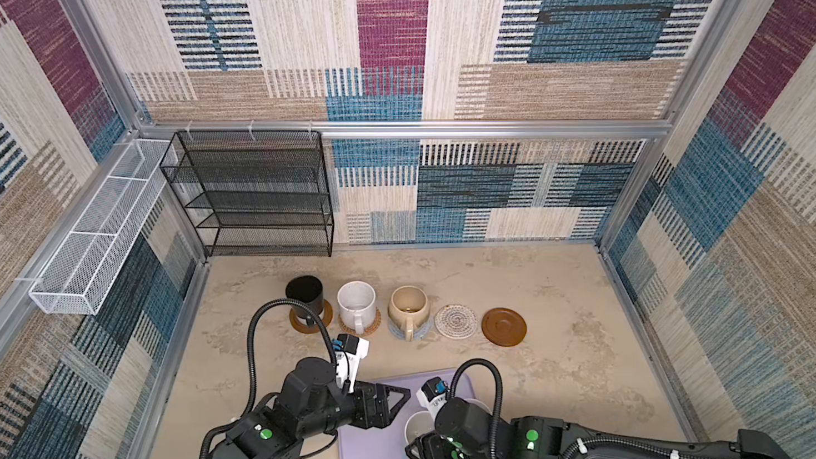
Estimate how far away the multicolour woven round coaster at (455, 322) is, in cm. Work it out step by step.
Actual size ≈ 10.7 cm
Opposite edges: (440, 307), (470, 337)
Apparent size = √((470 − 440)² + (337 − 307)²) = 42 px
Focal length ≈ 420 px
Depth = focal length × actual size / apparent size = 420 × 10.7 / 42 = 107.0 cm
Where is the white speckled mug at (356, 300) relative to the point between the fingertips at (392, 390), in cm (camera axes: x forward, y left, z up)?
28.8, 8.6, 15.0
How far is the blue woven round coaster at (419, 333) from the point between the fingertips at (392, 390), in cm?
30.2
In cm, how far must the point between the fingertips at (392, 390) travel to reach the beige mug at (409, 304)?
32.1
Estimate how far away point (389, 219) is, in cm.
119.7
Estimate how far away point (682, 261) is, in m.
0.946
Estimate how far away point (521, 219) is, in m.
1.209
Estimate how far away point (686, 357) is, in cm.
94.6
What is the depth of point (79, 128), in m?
0.791
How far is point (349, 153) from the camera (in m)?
1.036
